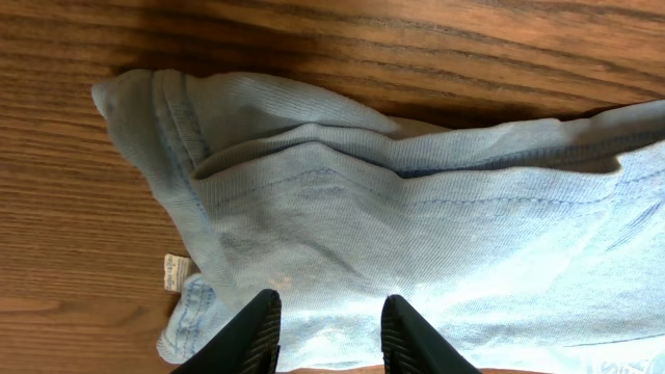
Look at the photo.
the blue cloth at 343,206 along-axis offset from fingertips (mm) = 33
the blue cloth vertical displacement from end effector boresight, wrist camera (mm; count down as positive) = -14
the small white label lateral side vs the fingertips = left
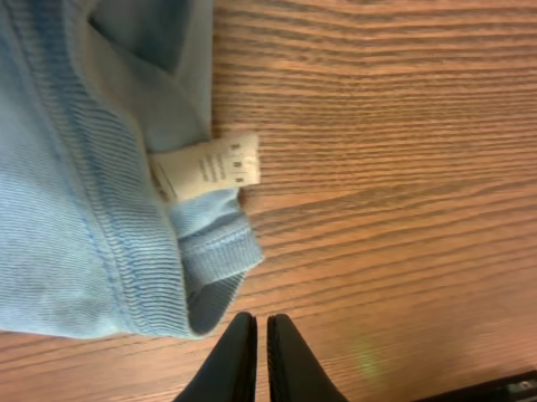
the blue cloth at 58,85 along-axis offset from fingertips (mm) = 30
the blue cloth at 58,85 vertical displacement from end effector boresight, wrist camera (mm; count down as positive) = -59
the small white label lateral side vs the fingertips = left
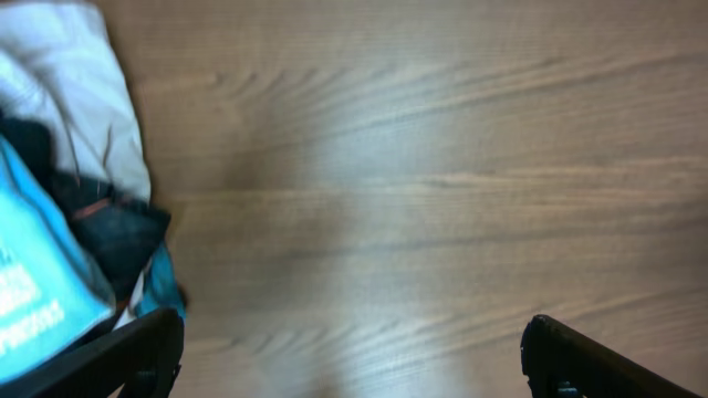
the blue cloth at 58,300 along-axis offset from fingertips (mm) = 109
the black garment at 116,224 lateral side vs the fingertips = left
